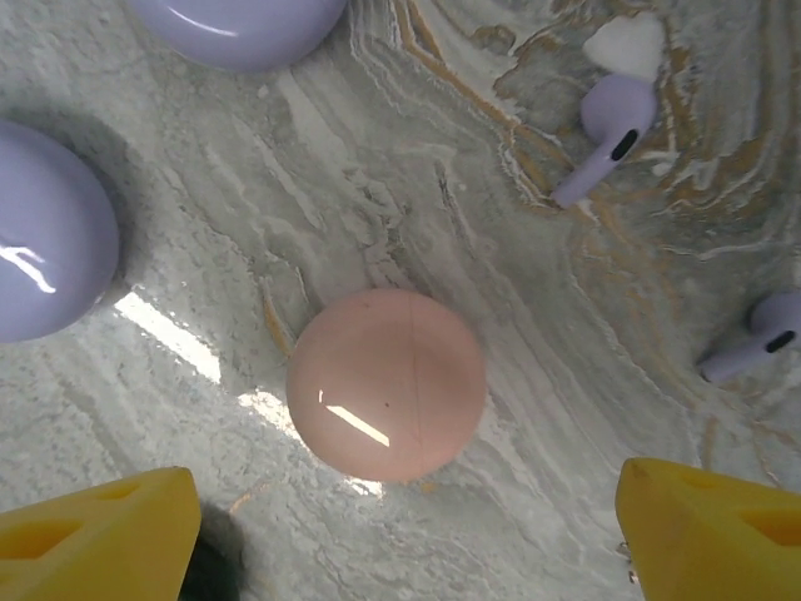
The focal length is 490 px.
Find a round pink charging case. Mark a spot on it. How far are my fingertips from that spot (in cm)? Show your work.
Where the fingertips would meet: at (407, 486), depth ~ 9.3 cm
Round pink charging case: at (386, 385), depth ~ 11.1 cm
Forward = object depth - fingertip depth = 11.1 - 9.3 = 1.8 cm
Right of the fingertips ~ -0.5 cm
Down from the fingertips ~ -1.6 cm
Total distance = sqrt(forward**2 + right**2 + down**2) = sqrt(1.8**2 + (-0.5)**2 + (-1.6)**2) = 2.5 cm
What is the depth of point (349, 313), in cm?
11.5
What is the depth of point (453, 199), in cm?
12.4
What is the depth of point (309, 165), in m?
0.120
